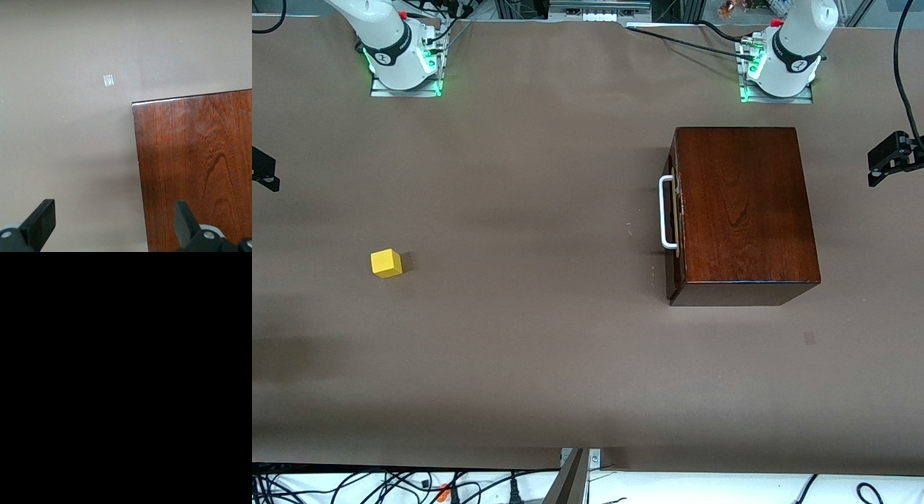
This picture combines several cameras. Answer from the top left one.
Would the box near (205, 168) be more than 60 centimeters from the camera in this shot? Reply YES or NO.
NO
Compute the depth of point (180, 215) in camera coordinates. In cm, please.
13.1
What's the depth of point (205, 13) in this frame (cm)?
55.7
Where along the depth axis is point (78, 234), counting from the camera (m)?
0.616
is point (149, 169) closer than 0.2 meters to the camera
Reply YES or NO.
NO
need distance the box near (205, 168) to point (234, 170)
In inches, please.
2.2
